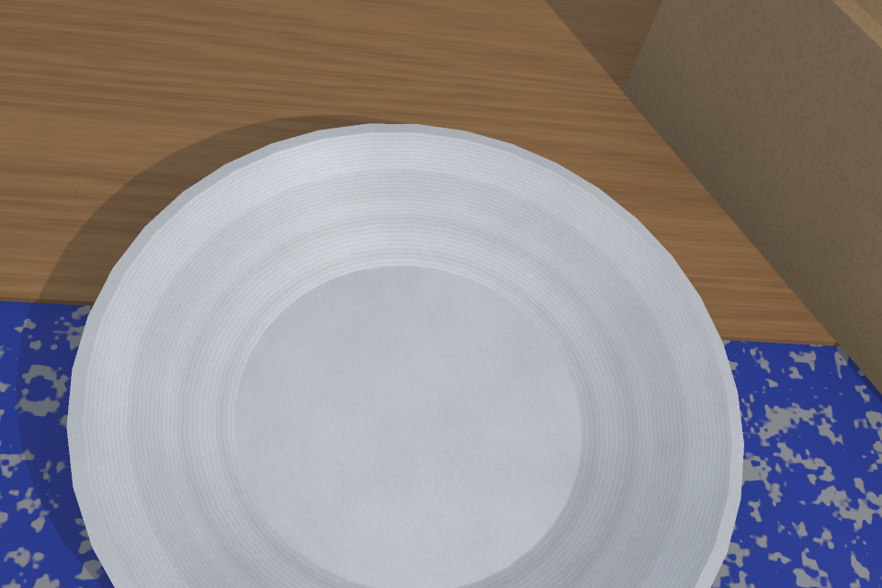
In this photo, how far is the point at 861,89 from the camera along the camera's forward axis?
0.710 ft

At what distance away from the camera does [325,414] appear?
21.9 centimetres

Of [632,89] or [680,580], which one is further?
[632,89]

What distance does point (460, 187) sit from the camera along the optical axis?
0.245 m

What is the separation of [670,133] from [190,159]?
0.478 feet

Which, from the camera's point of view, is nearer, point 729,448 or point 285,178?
point 729,448

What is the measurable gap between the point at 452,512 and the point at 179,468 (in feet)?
0.206

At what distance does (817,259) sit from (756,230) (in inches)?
0.85

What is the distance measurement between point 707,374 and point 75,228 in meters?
0.167

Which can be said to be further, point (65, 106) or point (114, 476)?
point (65, 106)

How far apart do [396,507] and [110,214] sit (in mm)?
111

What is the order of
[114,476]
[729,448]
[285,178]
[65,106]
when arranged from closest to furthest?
[114,476]
[729,448]
[285,178]
[65,106]

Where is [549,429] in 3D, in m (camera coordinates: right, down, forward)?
(0.027, 0.034, 0.225)

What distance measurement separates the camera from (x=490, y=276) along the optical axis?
0.244m

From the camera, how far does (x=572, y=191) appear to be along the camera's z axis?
242 millimetres

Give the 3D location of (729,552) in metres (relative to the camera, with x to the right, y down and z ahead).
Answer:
(0.071, 0.064, 0.222)

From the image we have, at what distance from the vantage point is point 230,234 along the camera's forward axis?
0.227 metres

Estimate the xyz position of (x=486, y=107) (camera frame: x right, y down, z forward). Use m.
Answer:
(0.014, -0.058, 0.282)

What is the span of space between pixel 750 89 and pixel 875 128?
0.039 m

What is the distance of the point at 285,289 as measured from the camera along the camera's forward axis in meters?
0.232

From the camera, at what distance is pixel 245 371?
221mm

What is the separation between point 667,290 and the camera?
9.09 inches

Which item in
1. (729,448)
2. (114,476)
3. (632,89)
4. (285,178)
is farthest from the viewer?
(632,89)
